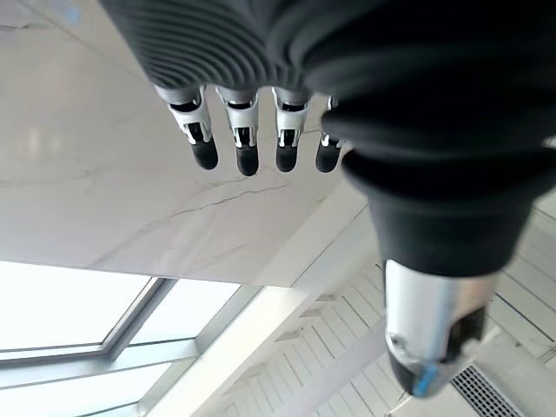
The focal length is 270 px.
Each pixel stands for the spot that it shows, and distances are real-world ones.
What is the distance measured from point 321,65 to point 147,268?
1446mm

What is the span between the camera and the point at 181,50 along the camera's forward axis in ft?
0.240

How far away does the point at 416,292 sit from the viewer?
0.061 metres

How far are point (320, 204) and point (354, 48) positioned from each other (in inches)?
65.16

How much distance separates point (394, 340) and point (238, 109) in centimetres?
12.9

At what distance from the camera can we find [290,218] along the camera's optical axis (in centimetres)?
163.3

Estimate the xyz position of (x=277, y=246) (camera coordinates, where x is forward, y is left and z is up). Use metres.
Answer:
(1.764, 0.048, -0.144)

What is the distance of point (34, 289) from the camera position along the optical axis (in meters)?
1.175

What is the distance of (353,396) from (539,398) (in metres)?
1.027

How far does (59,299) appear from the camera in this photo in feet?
4.214

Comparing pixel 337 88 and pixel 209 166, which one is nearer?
pixel 337 88

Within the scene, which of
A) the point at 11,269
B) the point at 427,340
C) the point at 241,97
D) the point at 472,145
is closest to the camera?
the point at 472,145

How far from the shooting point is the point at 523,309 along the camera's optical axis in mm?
1519

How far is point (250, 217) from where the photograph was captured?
4.734ft

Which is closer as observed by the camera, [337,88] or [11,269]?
[337,88]

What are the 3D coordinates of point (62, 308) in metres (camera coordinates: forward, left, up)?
(1.332, 1.097, -0.417)

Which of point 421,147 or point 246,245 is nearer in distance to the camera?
point 421,147

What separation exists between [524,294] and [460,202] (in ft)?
6.668

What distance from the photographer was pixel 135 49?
76mm

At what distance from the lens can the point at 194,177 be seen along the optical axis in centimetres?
110.1

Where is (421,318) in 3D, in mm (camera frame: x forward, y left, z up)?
(63, -32, -22)

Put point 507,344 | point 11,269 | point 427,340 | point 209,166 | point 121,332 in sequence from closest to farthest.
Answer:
point 427,340 < point 209,166 < point 11,269 < point 507,344 < point 121,332

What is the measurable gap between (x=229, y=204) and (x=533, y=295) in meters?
1.742
